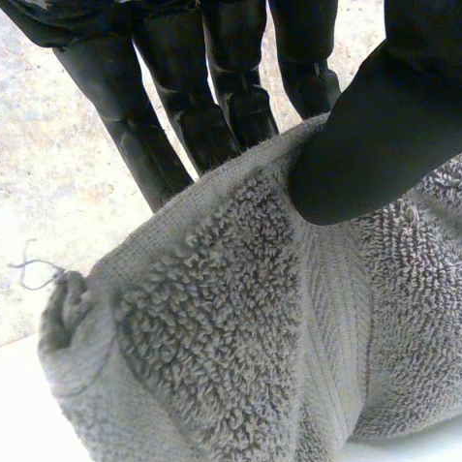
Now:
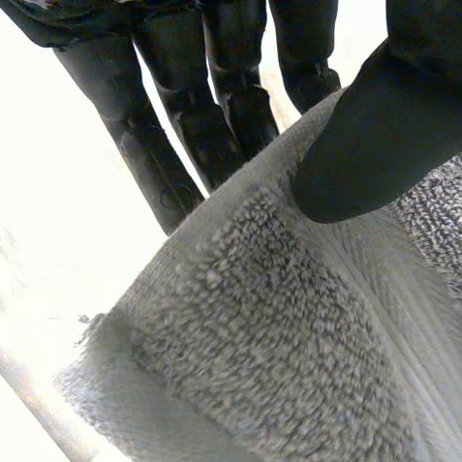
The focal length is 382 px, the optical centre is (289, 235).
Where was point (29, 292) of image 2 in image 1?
out of view
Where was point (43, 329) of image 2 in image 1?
out of view
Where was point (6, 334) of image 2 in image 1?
out of view
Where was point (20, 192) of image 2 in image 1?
out of view
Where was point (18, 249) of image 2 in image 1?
out of view
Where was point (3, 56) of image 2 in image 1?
out of view
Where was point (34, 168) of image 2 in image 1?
out of view
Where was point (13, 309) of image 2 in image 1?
out of view
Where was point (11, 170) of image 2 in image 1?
out of view
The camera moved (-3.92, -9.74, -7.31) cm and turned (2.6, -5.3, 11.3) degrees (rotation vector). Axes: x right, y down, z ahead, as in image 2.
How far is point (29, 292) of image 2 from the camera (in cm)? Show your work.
Same point in image 1: out of view, so can't triangulate
Estimated depth ≈ 58.1 cm
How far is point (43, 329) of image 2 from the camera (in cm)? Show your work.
Same point in image 1: out of view, so can't triangulate
Estimated depth ≈ 59.0 cm
